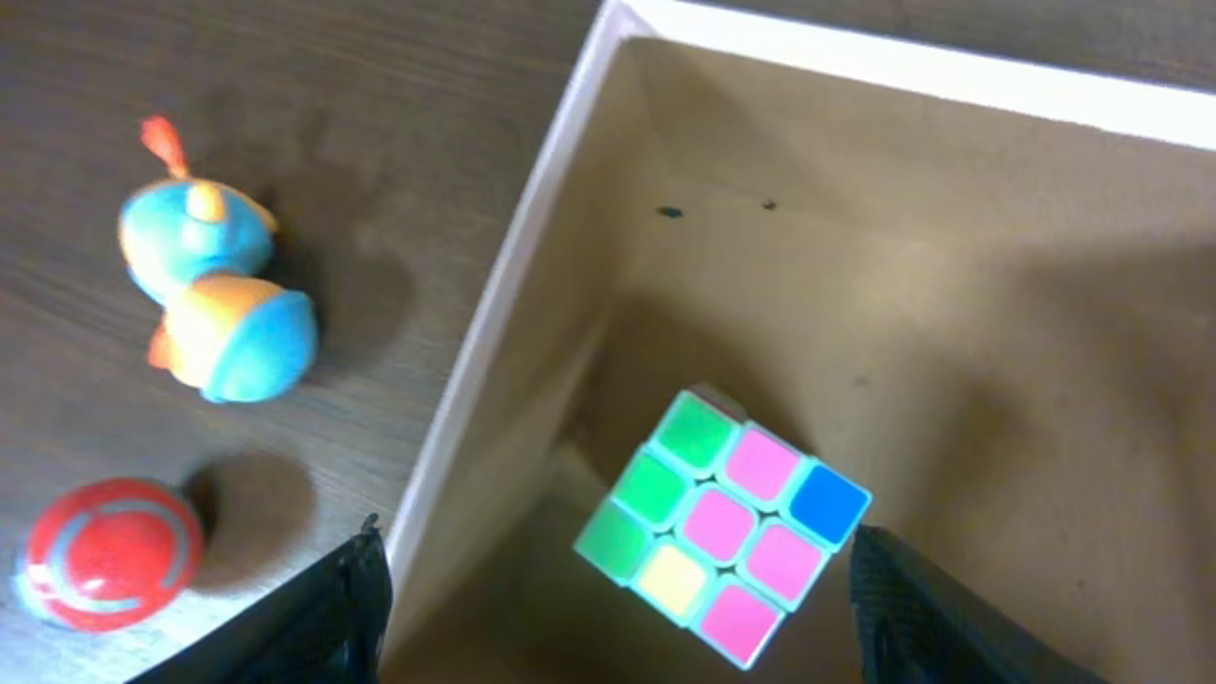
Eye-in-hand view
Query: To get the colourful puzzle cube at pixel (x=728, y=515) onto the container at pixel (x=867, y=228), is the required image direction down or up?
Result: up
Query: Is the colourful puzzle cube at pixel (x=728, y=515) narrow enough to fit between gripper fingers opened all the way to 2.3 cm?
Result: no
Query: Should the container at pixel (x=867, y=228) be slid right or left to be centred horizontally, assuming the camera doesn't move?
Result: left
